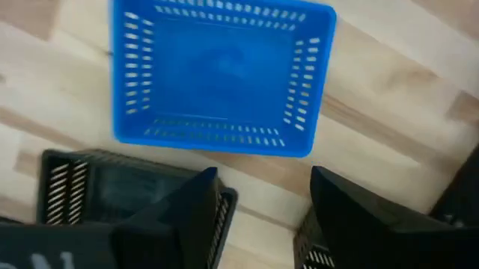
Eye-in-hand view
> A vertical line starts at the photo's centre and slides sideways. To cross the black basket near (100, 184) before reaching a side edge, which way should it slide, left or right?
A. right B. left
B
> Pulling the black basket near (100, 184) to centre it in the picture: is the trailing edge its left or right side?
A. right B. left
B
